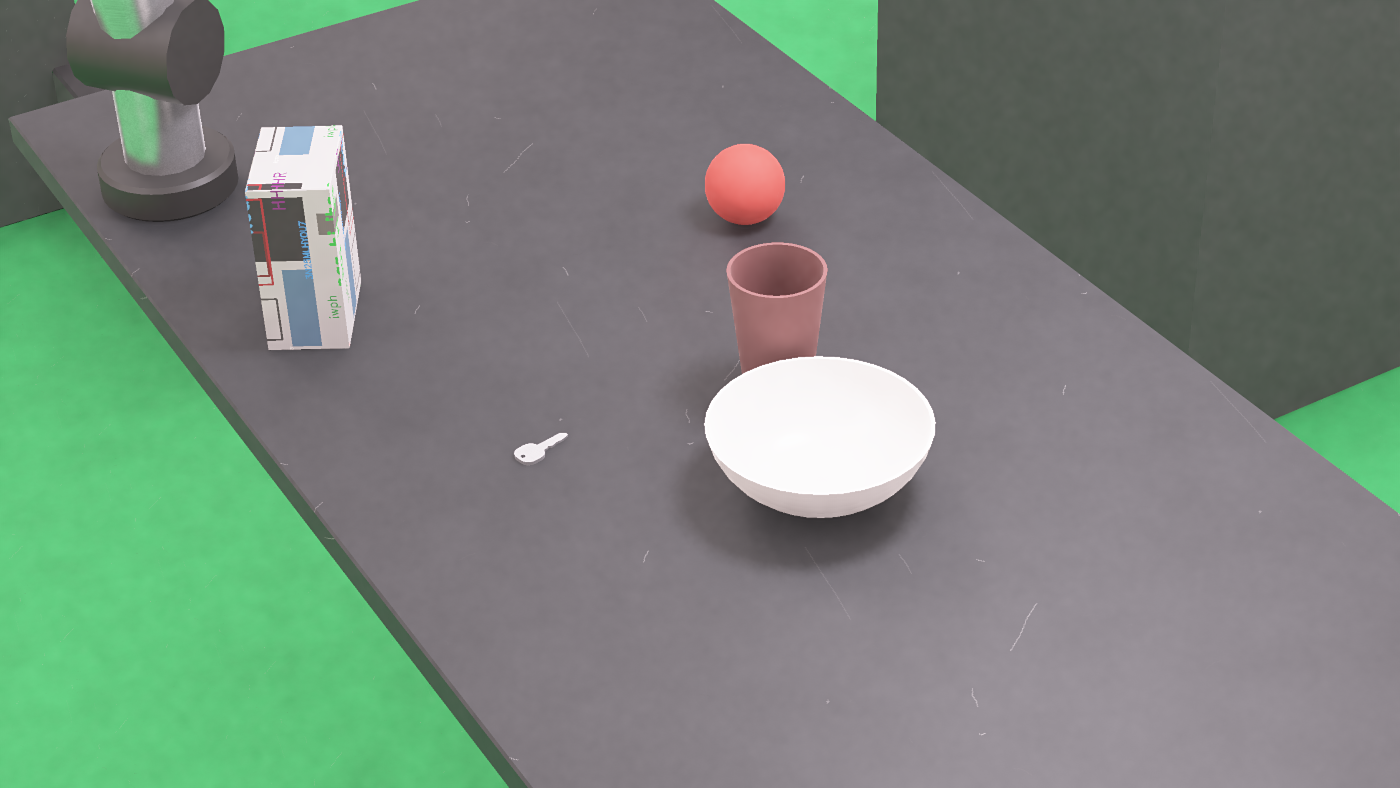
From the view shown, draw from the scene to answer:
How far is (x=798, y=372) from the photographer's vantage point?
2.020 m

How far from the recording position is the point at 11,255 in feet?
11.860

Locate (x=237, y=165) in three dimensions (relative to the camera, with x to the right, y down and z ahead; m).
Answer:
(-0.427, -0.211, 2.385)

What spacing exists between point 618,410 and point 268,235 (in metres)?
0.315

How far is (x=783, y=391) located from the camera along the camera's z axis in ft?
6.628

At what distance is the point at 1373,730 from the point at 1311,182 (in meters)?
1.395

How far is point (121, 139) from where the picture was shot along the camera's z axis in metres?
2.311

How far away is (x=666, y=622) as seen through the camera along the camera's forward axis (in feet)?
6.082

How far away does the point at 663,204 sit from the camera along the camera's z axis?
2.312 m

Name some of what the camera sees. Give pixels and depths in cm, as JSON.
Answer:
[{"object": "bowl", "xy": [819, 434], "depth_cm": 201.8}, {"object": "cup", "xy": [776, 302], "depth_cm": 199.2}]

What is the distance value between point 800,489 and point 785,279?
0.628ft

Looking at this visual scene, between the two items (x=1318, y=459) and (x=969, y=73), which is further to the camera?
(x=969, y=73)

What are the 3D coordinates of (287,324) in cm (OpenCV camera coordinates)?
(-34.0, -5.7, 212.6)

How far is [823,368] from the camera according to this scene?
201.9 centimetres

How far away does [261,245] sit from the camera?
208.0 cm

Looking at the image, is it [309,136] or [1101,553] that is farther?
[309,136]

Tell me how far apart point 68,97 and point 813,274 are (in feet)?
5.953

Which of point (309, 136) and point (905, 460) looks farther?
point (309, 136)
